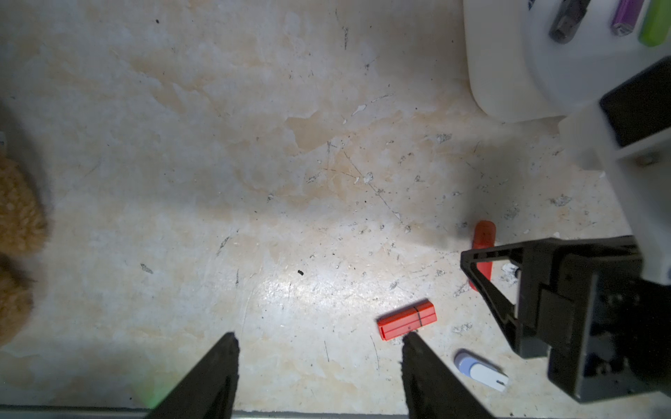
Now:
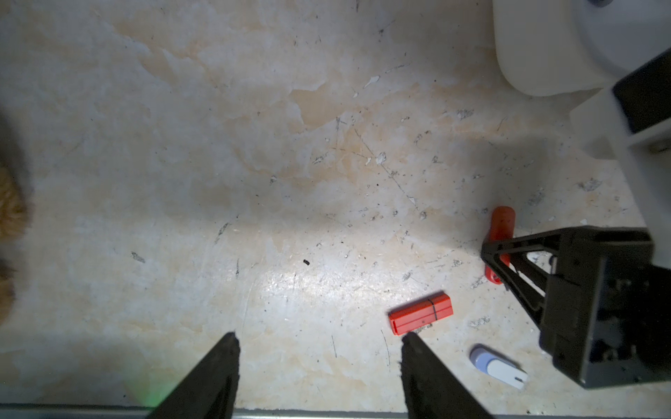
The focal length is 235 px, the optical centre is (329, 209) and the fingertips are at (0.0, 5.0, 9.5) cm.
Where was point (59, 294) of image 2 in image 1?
[74, 303]
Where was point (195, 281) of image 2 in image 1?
[198, 290]
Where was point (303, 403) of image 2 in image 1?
[298, 405]
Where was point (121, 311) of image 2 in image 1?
[129, 318]
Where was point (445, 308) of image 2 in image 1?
[429, 315]
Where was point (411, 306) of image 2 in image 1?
[398, 313]
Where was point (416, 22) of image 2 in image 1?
[398, 57]
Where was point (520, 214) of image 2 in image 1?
[499, 228]
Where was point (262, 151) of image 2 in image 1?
[261, 172]
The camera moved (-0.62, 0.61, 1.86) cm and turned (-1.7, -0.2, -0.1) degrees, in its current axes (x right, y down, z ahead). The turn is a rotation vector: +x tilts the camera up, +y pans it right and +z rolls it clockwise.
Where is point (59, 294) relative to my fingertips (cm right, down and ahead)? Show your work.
Same point in image 1: (74, 303)
Lens distortion: small
Corrected for the turn = (74, 303) rotated by (1.7, 0.2, 0.1) degrees = (78, 294)
Shift in x = 78 − 59 = 19 px
Pixels from centre = 78 − 329 = -251 px
Depth = (focal length × move right − pixels from centre × move ahead) ÷ shift = (235 × (-0.62) − (-251) × 1.86) ÷ 19 = (-145.7 − (-466.86)) ÷ 19 = 321.16 ÷ 19 = 16.9 cm
Right of the camera ≈ -19.5 cm
Down from the camera ≈ 5.8 cm
From the fingertips = (right, down, depth) − fingertips = (-19.5, 5.8, 16.9) − (0.0, 5.0, 9.5) = (-19.5, 0.8, 7.4) cm
Between the fingers? no
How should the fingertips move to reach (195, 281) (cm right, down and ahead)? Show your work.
Same point in image 1: (198, 290)
Lens distortion: small
Corrected for the turn = (198, 290) rotated by (1.7, 0.2, 0.1) degrees = (200, 282)
Shift in x = 200 − 195 = 5 px, too small to triangulate
Depth ≈ 18.3 cm
Right of the camera ≈ -10.5 cm
Down from the camera ≈ 5.3 cm
From the fingertips = (right, down, depth) − fingertips = (-10.5, 5.3, 18.3) − (0.0, 5.0, 9.5) = (-10.5, 0.3, 8.8) cm
Between the fingers? no
